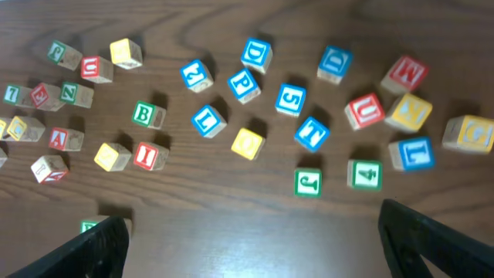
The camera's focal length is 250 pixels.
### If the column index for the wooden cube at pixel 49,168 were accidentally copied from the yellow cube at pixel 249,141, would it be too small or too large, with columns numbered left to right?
too large

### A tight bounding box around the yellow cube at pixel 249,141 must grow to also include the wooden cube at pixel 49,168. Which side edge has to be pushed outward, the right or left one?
left

